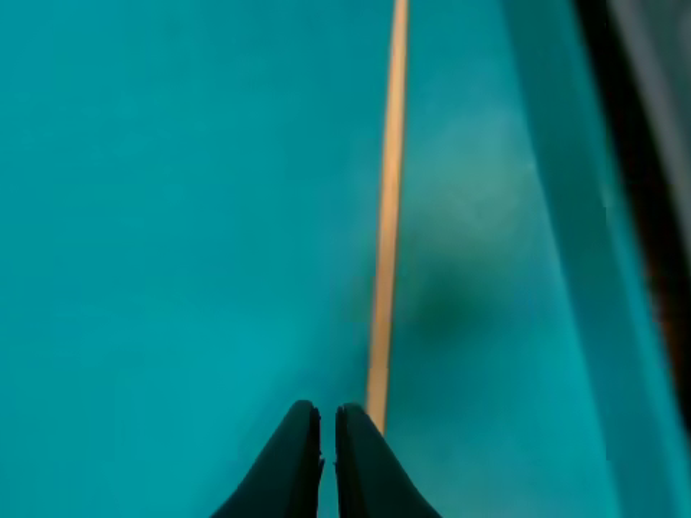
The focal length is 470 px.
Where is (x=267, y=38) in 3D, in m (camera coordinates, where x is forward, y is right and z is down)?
(0.175, -0.030, -0.084)

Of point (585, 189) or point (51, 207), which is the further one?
point (51, 207)

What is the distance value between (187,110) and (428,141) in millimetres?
94

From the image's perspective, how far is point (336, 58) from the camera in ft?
0.55

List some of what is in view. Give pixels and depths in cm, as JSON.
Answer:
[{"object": "teal tray", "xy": [85, 216], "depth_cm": 18.6}]

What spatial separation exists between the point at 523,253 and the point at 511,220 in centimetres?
1.1

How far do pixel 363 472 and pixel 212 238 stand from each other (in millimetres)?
127

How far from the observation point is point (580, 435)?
0.15 m

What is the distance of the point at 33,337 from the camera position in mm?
187

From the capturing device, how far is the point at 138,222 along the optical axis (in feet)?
0.59

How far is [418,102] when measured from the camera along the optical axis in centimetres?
16.2

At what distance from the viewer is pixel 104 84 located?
18.8cm

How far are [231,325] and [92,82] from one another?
0.12 metres

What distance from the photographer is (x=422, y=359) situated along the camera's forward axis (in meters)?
0.16

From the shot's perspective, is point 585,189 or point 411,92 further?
point 411,92

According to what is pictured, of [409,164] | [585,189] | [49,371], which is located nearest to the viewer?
[585,189]

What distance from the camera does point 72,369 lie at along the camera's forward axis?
0.599 ft

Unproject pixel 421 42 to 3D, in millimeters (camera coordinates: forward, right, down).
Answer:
(163, 26, -76)
